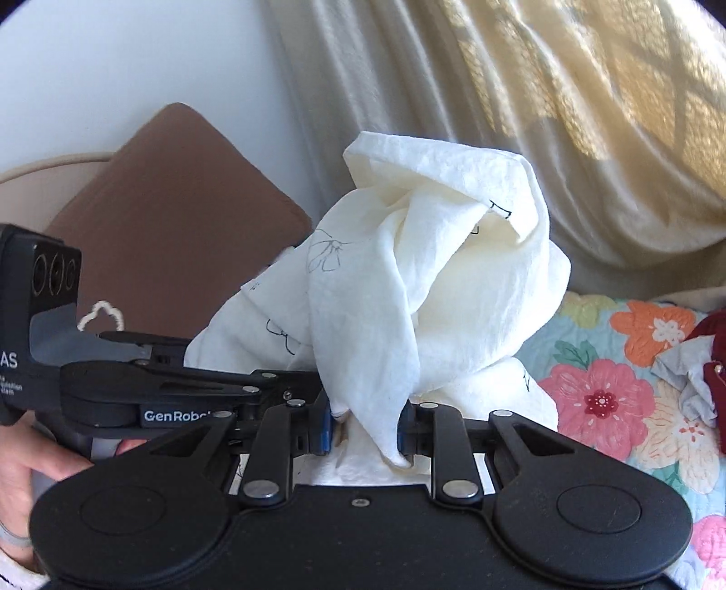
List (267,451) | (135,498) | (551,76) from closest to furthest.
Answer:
(135,498) → (267,451) → (551,76)

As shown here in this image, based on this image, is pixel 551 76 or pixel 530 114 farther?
pixel 530 114

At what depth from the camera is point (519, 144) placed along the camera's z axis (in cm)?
54.9

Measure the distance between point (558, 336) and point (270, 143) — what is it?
867 mm

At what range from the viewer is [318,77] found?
28.62 inches

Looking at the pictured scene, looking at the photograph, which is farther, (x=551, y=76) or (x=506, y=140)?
(x=506, y=140)

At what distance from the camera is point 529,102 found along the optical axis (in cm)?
49.5

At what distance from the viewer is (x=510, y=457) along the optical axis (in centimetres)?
6.7

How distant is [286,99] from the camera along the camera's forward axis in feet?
2.754

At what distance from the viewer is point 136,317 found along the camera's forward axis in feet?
1.339

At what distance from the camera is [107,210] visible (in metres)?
0.386

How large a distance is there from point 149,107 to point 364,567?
871 millimetres

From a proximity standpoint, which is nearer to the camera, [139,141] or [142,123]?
[139,141]

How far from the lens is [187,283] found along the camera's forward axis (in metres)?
0.469

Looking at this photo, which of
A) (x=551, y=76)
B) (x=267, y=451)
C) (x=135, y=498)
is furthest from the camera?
(x=551, y=76)

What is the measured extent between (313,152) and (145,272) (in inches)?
26.55

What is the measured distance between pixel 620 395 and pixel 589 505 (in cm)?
39.5

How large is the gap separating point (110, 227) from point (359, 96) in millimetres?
636

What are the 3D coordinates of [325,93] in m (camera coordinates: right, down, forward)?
(-0.088, -0.582, 0.748)

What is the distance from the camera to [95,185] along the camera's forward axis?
382mm

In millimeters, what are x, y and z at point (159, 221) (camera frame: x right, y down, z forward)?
(-303, -143, 436)

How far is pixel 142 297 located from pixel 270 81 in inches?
29.43

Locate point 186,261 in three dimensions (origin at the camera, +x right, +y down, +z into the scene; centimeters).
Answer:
(-26.3, -8.3, 46.6)
